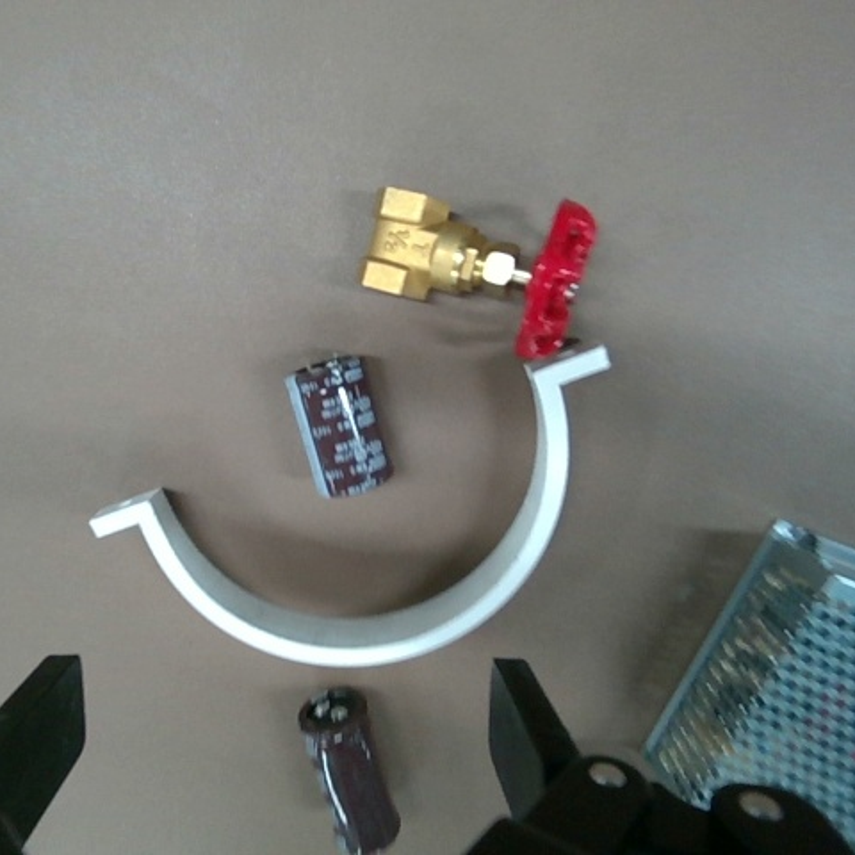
Up or down relative to the camera picture to get the arm pointing at the red-handled brass valve at (x=465, y=266)?
Answer:
up
How far must I push the gripper forward so the fingertips line up with the red-handled brass valve at (x=465, y=266) (meters)?
Answer:
0.074
The red-handled brass valve at (x=465, y=266), left of the hand or right of it?
Answer:
right
